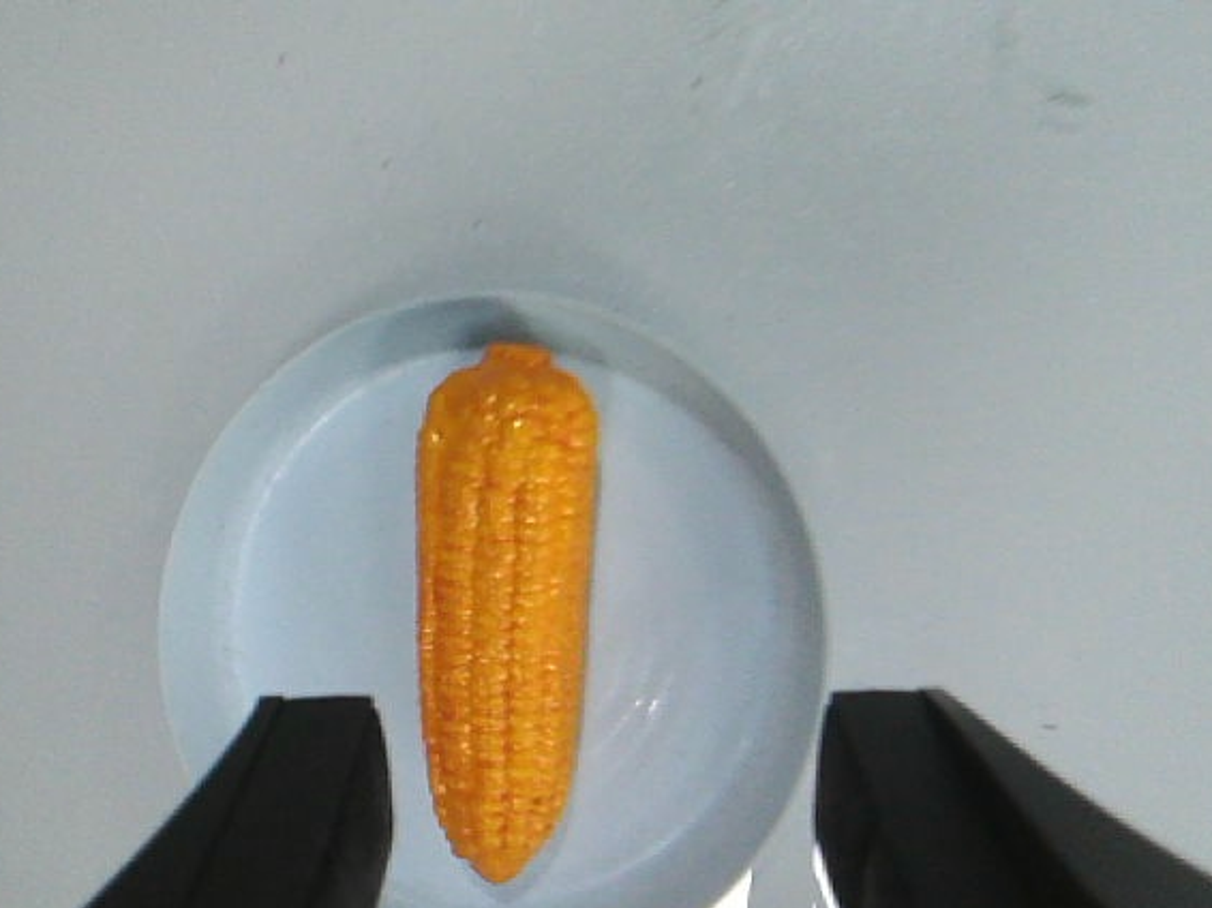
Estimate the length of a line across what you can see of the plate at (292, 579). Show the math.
Physical size ≈ 18.8 cm
Edge pixels: (268, 384), (734, 877)
Size in the image = √((734 − 268)² + (877 − 384)²) = 678 px
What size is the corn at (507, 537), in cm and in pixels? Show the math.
Physical size ≈ 13.6 cm
Edge pixels: (507, 343), (507, 879)
Size in the image = 879 − 343 = 536 px
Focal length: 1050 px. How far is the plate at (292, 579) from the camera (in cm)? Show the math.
Distance = focal length × physical size / size in the image = 1050 × 18.8 / 678 = 29.1 cm
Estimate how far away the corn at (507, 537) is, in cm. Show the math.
Distance = focal length × physical size / size in the image = 1050 × 13.6 / 536 = 26.6 cm
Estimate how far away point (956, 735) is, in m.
0.101
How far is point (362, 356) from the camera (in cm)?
30.1
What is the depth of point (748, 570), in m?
0.285
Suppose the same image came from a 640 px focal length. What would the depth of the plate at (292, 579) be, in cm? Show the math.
Distance = focal length × physical size / size in the image = 640 × 18.8 / 678 = 17.7 cm
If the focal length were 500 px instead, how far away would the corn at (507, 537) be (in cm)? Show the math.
Distance = focal length × physical size / size in the image = 500 × 13.6 / 536 = 12.7 cm
